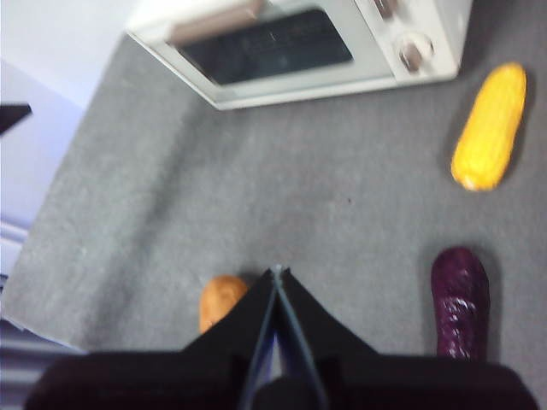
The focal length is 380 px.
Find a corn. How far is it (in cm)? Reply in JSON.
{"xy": [481, 157], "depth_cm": 34.0}
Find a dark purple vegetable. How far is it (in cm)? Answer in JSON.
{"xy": [460, 292], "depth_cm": 30.4}
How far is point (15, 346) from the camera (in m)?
1.428
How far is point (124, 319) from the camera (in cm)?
57.5
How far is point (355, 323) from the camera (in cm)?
38.3
